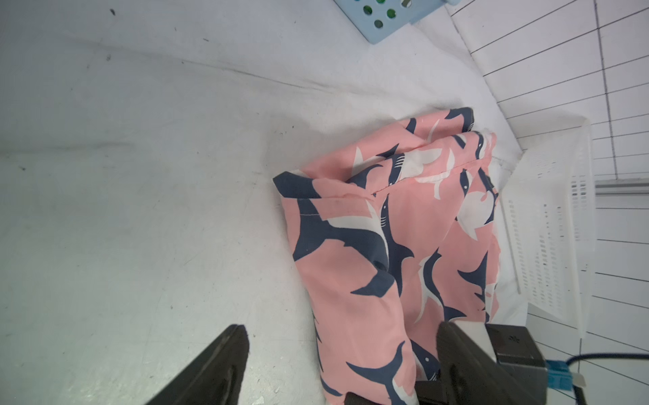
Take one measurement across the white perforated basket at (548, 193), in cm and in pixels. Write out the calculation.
Physical size ≈ 33.9 cm
Opposite edges: (546, 140), (550, 313)
Size in pixels = √((550 − 546)² + (313 − 140)²) = 173 px
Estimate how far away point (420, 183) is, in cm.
26.6
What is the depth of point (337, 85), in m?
0.210
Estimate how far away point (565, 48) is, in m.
0.339
